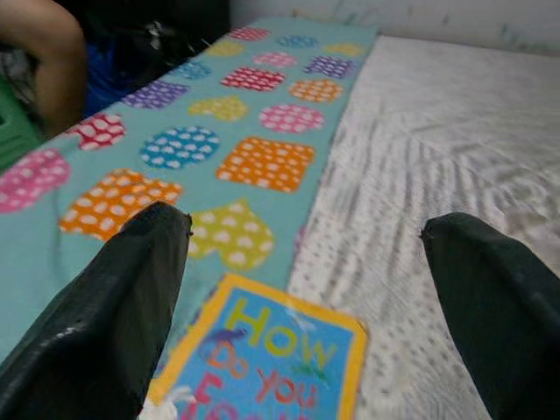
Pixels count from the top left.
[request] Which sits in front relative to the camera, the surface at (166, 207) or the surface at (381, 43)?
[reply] The surface at (166, 207).
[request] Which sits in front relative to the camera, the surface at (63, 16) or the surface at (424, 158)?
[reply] The surface at (424, 158).
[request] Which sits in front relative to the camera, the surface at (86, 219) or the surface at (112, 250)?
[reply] The surface at (112, 250).
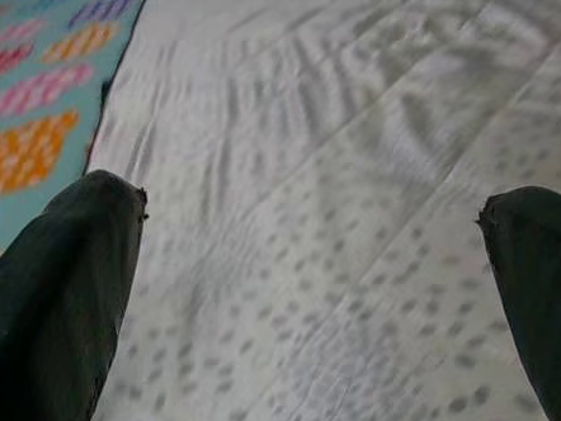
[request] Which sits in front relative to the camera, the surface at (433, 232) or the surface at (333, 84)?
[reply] The surface at (433, 232).
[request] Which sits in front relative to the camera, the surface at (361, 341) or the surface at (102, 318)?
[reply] The surface at (102, 318).
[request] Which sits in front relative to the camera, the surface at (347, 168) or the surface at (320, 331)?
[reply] The surface at (320, 331).
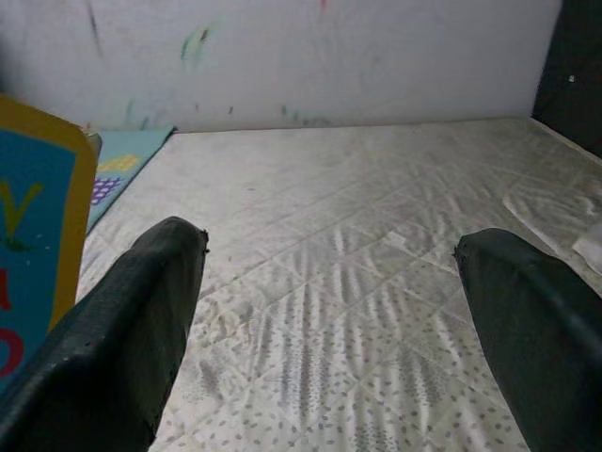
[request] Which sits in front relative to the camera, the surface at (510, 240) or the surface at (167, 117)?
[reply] The surface at (510, 240).
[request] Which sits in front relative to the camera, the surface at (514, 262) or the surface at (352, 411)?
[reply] The surface at (514, 262).
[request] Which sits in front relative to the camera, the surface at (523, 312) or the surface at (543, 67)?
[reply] The surface at (523, 312).
